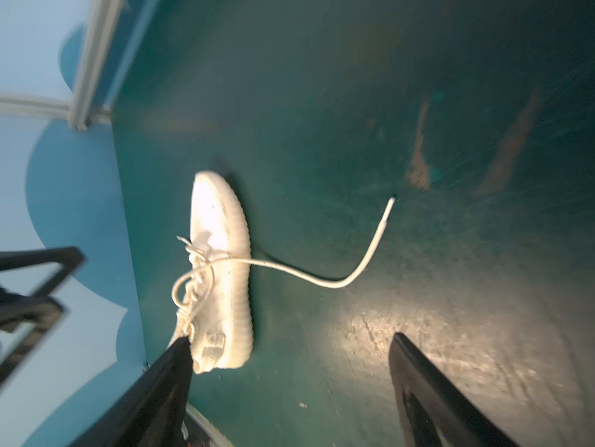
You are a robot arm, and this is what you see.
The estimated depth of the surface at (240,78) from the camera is 28 cm.
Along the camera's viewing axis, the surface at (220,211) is 30 cm out.
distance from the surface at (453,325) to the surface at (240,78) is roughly 30 cm
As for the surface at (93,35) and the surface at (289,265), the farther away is the surface at (93,35).
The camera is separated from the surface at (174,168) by 43 cm.
